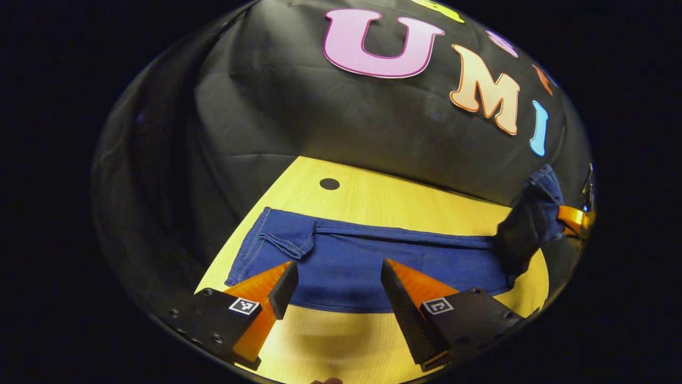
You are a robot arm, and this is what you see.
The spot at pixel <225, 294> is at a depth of 68 millimeters.
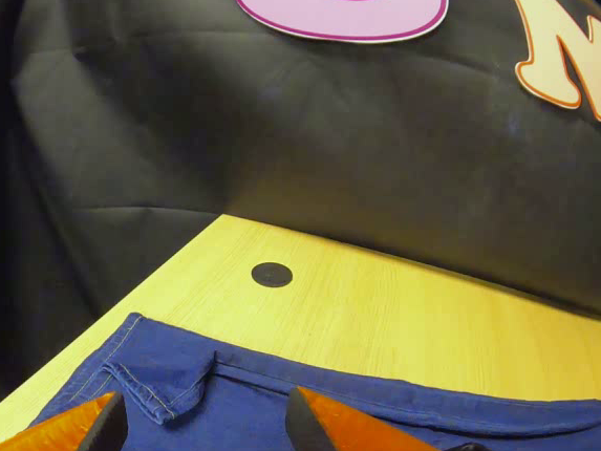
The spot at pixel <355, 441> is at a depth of 94 millimeters.
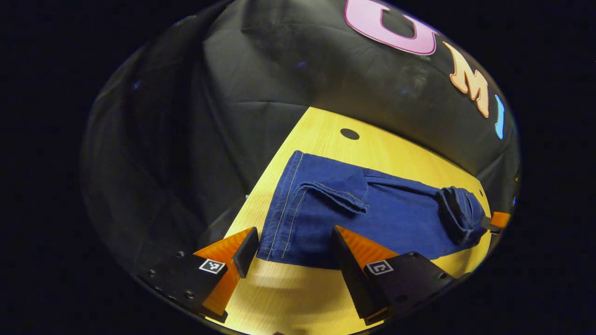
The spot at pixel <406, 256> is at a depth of 64 millimeters.
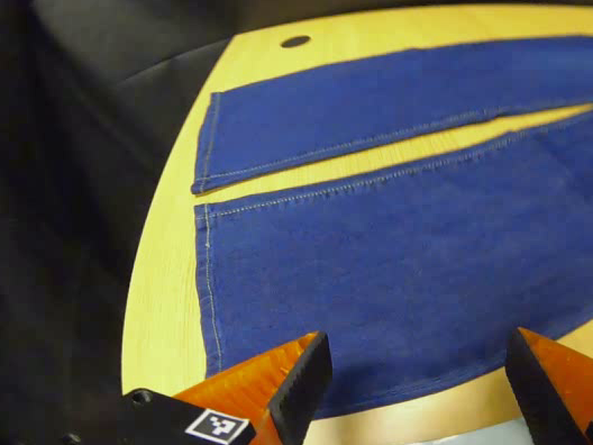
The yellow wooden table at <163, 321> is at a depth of 201 millimeters.
